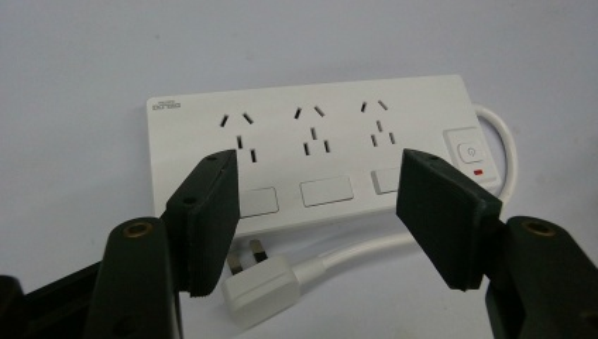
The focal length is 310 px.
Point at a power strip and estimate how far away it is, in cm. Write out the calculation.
Location: (318, 137)
Endpoints: (318, 85), (329, 222)
Span in the image = sqrt((329 - 318)**2 + (222 - 85)**2) = 137 px
Actual span ~ 8.4 cm
Depth = focal length * actual span / span in the image = 310 * 8.4 / 137 = 19.0 cm
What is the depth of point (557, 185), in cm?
23.7
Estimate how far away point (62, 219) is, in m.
0.166
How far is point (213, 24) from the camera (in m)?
0.220
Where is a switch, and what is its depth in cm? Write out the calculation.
Location: (326, 191)
Endpoints: (302, 195), (350, 186)
Span in the image = sqrt((350 - 302)**2 + (195 - 186)**2) = 49 px
Actual span ~ 2.9 cm
Depth = focal length * actual span / span in the image = 310 * 2.9 / 49 = 18.3 cm
